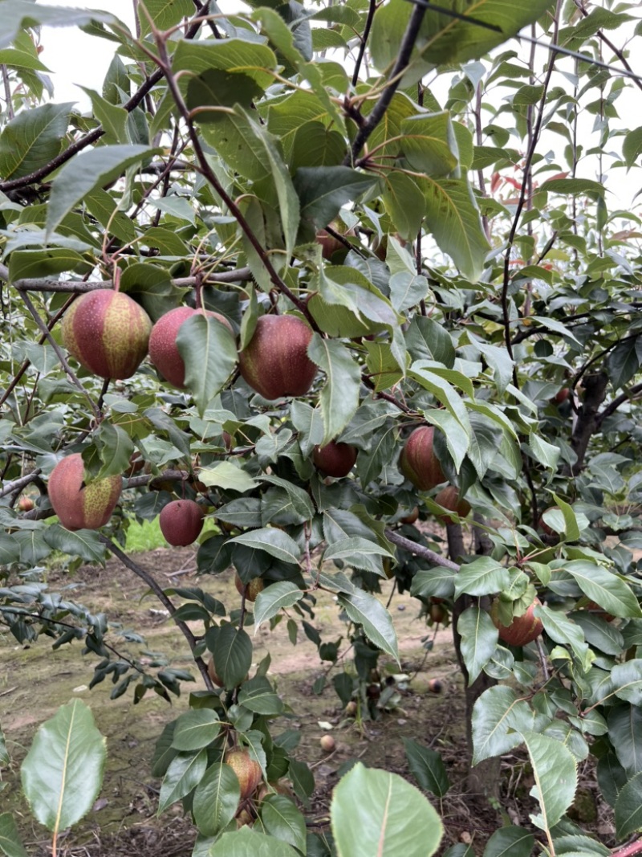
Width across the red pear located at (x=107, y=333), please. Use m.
Roughly 0.078 metres.

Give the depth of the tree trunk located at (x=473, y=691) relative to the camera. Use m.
Maybe 1.524 metres.

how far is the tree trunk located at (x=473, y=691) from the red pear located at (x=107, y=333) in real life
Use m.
Close to 1.134 metres.

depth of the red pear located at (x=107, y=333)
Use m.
0.673 metres or so.

